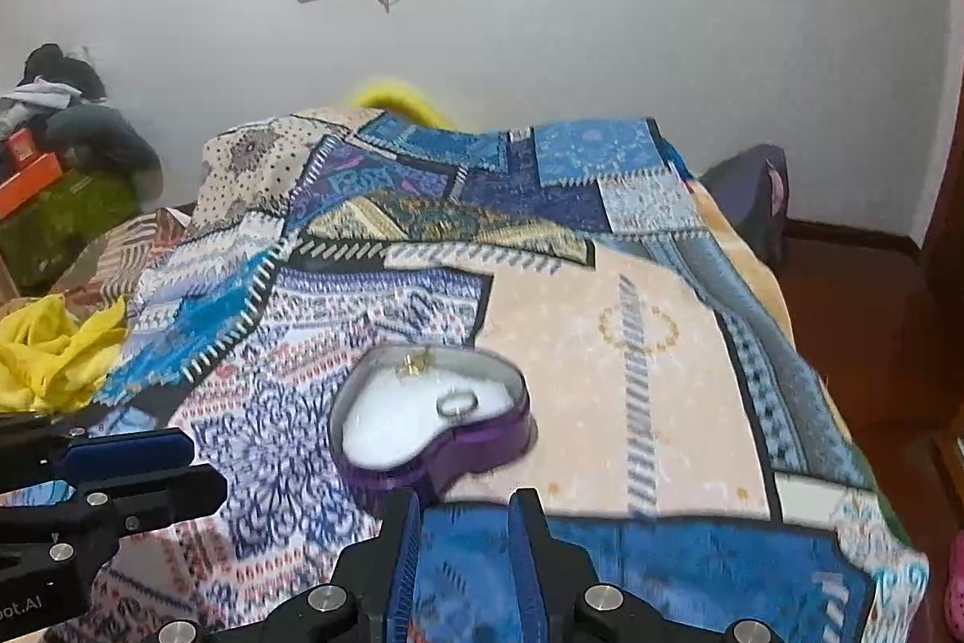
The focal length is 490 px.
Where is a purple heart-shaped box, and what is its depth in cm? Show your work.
Pixel: (469, 445)
Edges: (329, 441), (529, 400)
Size in the image = sqrt((529 - 329)^2 + (441 - 400)^2) = 204 px
Real size ≈ 9.5 cm
Depth = focal length * real size / size in the image = 490 * 9.5 / 204 = 22.8 cm
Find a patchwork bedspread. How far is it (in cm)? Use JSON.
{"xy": [694, 455], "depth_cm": 22.0}
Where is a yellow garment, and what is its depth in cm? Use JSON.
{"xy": [40, 362], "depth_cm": 49.0}
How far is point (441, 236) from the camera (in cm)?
38.1
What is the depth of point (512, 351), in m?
0.30
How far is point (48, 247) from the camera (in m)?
1.16
